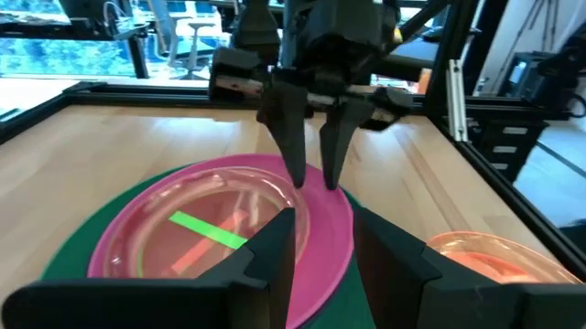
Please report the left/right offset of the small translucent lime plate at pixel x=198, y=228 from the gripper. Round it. Around 0.09 meters left.
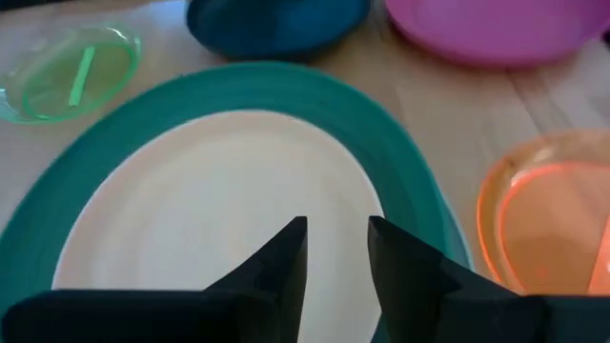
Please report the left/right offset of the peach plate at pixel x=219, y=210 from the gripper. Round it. Around 0.07 meters left.
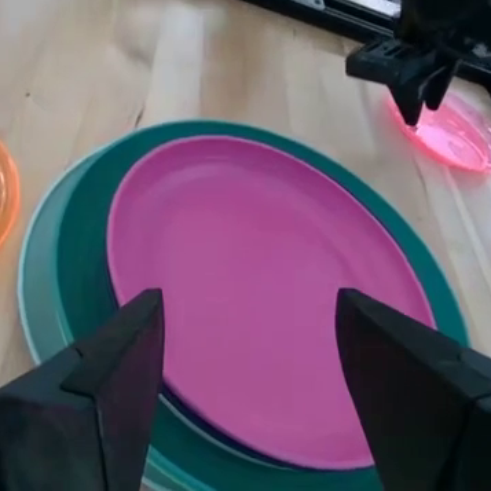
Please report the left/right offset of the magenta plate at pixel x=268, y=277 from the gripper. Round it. Around 0.02 meters right.
